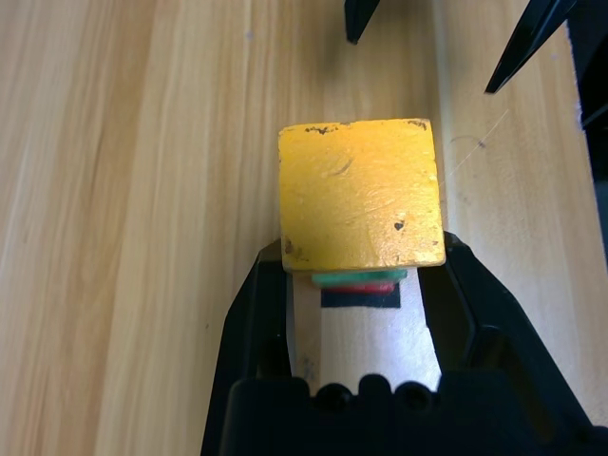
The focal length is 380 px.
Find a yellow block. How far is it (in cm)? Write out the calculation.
Position in the image: (357, 180)
Edge pixels: (280, 199), (438, 192)
Size in pixels = sqrt((438 - 280)^2 + (199 - 192)^2) = 158 px
Physical size: about 4.0 cm
Distance from the camera = focal length * physical size / size in pixels = 380 * 4.0 / 158 = 9.6 cm
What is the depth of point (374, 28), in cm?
28.4
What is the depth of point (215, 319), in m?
0.245
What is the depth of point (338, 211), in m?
0.094
